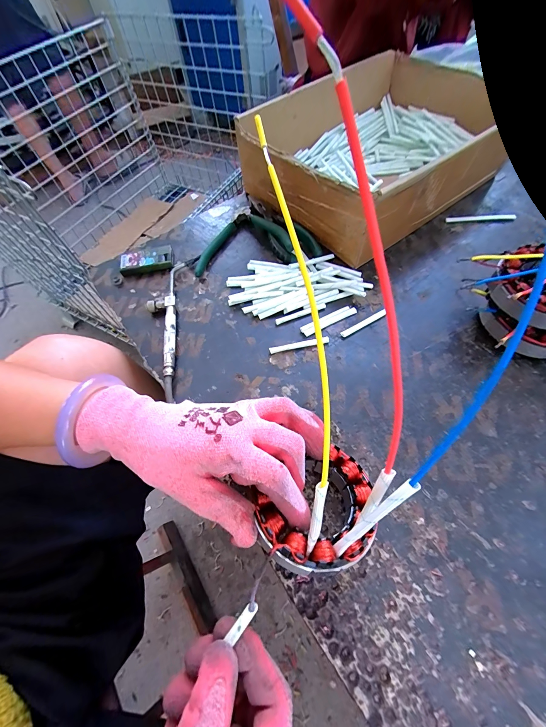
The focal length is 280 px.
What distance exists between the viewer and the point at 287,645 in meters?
0.590

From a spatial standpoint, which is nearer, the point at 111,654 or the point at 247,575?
the point at 111,654

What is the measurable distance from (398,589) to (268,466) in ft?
0.454

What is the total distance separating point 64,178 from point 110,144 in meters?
0.287

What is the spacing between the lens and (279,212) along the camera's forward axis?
388mm

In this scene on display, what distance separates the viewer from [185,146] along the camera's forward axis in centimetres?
135.5

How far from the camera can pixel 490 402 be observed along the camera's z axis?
0.261 meters

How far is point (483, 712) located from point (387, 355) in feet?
0.831

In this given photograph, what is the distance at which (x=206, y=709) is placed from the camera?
12.7 cm

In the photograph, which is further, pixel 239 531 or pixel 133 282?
pixel 133 282

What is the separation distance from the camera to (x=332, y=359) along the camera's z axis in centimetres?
29.1

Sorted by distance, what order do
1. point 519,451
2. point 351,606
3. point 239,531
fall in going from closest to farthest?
point 239,531 < point 351,606 < point 519,451

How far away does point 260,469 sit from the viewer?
0.540ft

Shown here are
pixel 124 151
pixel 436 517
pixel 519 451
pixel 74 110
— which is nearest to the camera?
pixel 436 517

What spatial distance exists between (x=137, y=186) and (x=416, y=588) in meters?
1.651

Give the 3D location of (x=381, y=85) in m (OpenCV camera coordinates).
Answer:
(0.175, -0.450, 0.475)

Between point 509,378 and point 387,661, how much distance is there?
0.253 meters

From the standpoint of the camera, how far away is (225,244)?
387 mm

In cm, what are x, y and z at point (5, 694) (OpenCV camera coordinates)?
(-22.0, 27.3, 21.4)

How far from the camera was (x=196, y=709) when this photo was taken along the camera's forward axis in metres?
0.128

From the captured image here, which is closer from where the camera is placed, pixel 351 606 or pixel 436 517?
pixel 351 606

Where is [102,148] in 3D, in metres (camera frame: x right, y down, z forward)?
(-0.701, -0.877, 1.163)

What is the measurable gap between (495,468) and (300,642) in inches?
25.55
